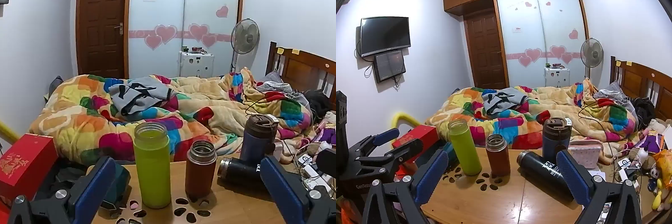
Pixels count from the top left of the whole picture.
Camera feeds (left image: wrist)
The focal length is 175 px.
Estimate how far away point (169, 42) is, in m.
2.18
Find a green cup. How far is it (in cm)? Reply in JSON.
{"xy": [152, 165], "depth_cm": 27.4}
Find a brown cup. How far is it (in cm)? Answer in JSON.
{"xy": [200, 170], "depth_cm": 32.2}
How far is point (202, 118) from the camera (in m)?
0.81
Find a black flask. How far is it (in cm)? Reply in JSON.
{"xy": [238, 170], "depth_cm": 37.6}
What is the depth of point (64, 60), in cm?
205.4
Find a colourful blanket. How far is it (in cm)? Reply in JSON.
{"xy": [159, 111], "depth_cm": 82.0}
